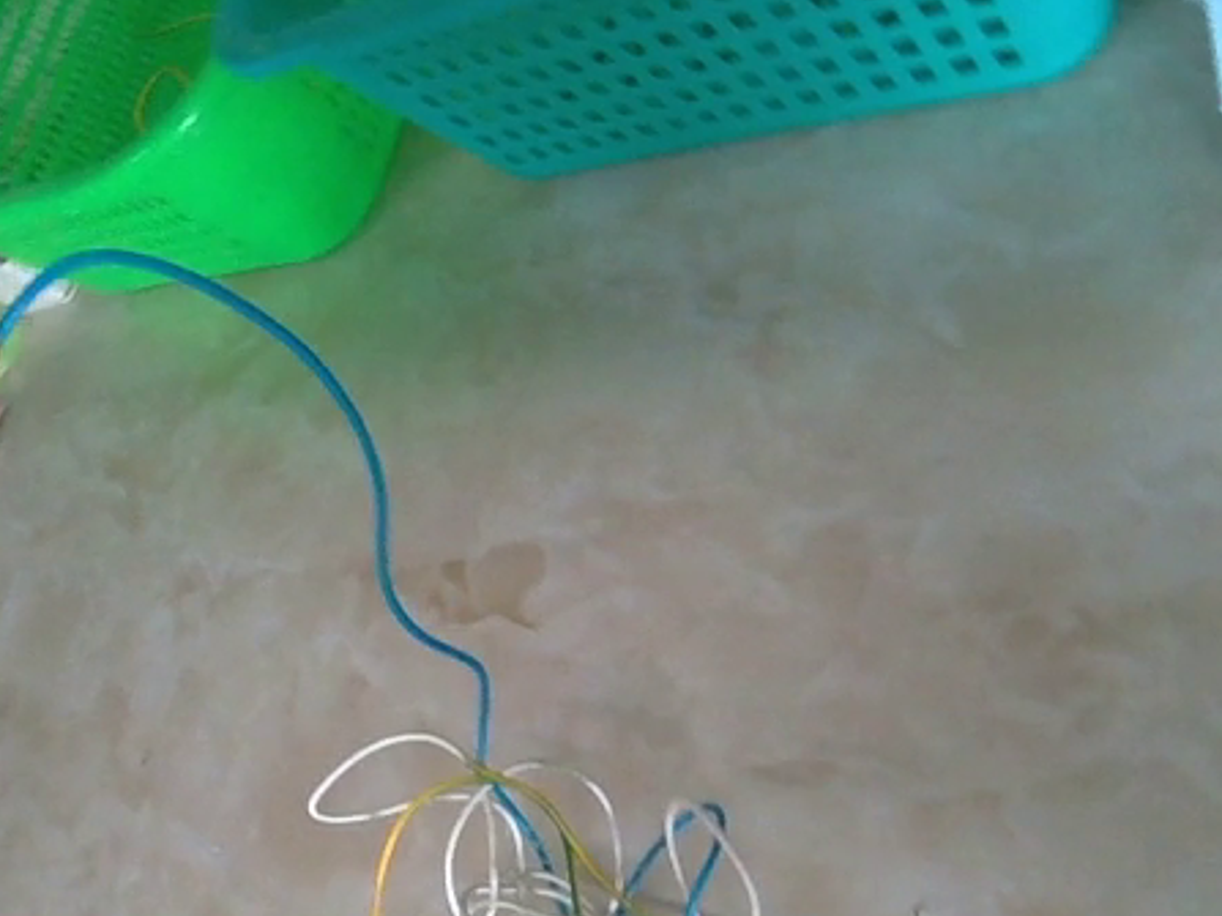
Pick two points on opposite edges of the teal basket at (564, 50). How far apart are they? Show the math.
Actual size ~ 23.4 cm
Opposite edges: (220, 53), (1089, 53)
Size in the image = 1089 - 220 = 869 px
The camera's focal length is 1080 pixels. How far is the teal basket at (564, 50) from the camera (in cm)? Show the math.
Depth = focal length * actual size / size in the image = 1080 * 23.4 / 869 = 29.1 cm
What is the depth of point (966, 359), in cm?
26.5
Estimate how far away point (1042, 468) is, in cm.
24.5
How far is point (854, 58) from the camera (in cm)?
27.4
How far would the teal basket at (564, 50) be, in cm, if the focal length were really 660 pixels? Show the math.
Depth = focal length * actual size / size in the image = 660 * 23.4 / 869 = 17.8 cm
